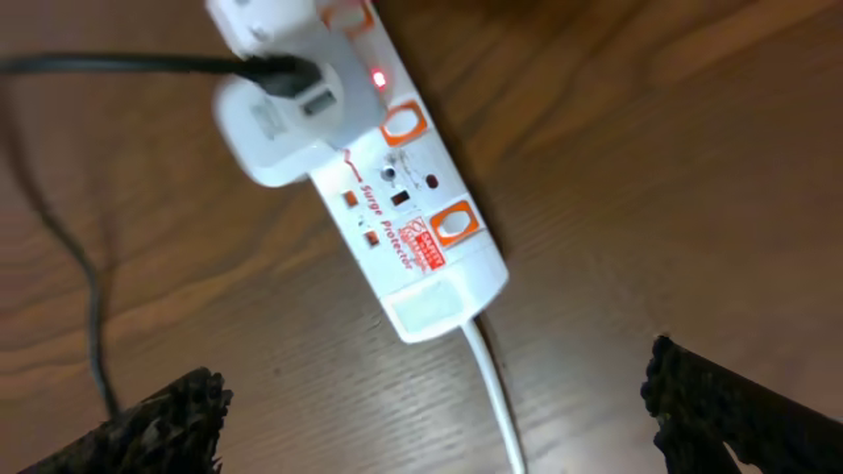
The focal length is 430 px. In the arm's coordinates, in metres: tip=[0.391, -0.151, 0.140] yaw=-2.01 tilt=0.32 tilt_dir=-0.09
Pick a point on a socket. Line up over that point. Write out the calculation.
Socket: pixel (415, 224)
Spot straight below the gripper: (445, 275)
Error right in the picture ≈ -0.015 m
Error up in the picture ≈ 0.025 m
Picture right, in the arm's axes = (cos(yaw), sin(yaw)) = (cos(-2.01), sin(-2.01)) = (-0.425, -0.905)
Picture up, in the arm's axes = (-sin(yaw), cos(yaw)) = (0.905, -0.425)
Move = error right · picture right + error up · picture up = -0.015 · (-0.425, -0.905) + 0.025 · (0.905, -0.425) = (0.029, 0.003) m
New position = tip + move = (0.391, -0.151) + (0.029, 0.003) = (0.420, -0.148) m
Distance to move = √(0.029² + 0.003²) = 0.029 m
Already lined up (within 0.02 m)? 0.029 ≥ 0.02, so no
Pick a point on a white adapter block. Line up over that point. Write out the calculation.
White adapter block: pixel (279, 120)
Spot straight below the gripper: (445, 275)
Error right in the picture ≈ -0.066 m
Error up in the picture ≈ 0.070 m
Picture right, in the arm's axes = (cos(yaw), sin(yaw)) = (cos(-2.01), sin(-2.01)) = (-0.425, -0.905)
Picture up, in the arm's axes = (-sin(yaw), cos(yaw)) = (0.905, -0.425)
Move = error right · picture right + error up · picture up = -0.066 · (-0.425, -0.905) + 0.070 · (0.905, -0.425) = (0.091, 0.030) m
New position = tip + move = (0.391, -0.151) + (0.091, 0.030) = (0.482, -0.121) m
Distance to move = √(0.091² + 0.030²) = 0.096 m
Already lined up (within 0.02 m)? 0.096 ≥ 0.02, so no
